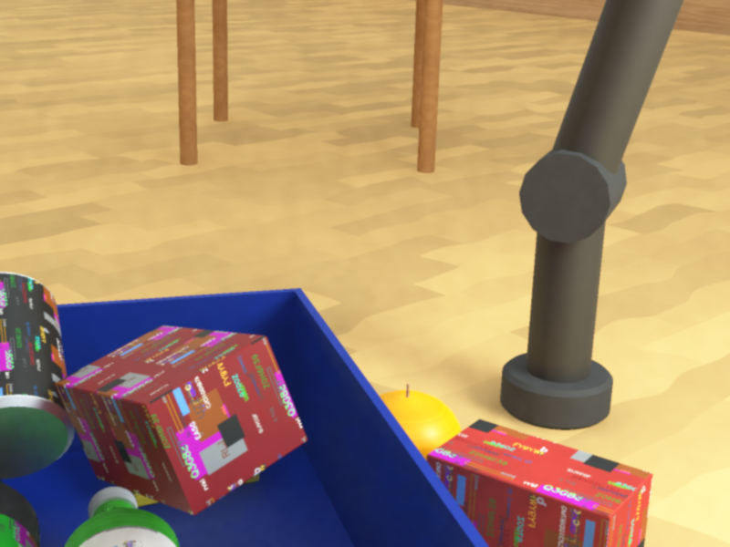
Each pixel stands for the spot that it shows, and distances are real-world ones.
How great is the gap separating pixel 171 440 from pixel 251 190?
1.104 m

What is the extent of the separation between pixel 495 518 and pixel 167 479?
0.680 ft

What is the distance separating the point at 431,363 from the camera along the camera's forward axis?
103.4 centimetres

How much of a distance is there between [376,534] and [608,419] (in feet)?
1.058

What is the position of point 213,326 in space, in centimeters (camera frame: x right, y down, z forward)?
(-11.4, 4.0, 84.2)

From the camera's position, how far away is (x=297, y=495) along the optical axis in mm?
790

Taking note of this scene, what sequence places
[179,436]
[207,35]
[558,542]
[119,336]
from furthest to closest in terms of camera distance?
1. [207,35]
2. [119,336]
3. [558,542]
4. [179,436]

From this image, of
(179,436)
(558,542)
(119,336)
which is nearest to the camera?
(179,436)

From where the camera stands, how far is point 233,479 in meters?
0.575

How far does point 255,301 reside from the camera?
0.846 metres

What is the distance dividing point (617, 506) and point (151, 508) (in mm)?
322

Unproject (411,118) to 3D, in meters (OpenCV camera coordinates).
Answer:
(0.092, -0.311, 2.232)

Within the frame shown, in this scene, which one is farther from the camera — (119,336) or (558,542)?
(119,336)

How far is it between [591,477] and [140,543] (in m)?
0.264

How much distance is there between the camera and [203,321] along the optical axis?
2.750 ft

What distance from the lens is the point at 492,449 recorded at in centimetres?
69.1

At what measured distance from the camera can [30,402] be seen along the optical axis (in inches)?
24.71

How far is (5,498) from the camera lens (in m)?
0.639

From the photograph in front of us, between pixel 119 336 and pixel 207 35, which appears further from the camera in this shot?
pixel 207 35

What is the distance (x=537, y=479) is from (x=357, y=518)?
0.127 metres

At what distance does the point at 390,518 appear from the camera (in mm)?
647

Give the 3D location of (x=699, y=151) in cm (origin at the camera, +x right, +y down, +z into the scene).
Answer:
(59.9, -21.8, 199.8)

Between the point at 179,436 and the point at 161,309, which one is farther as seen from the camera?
the point at 161,309
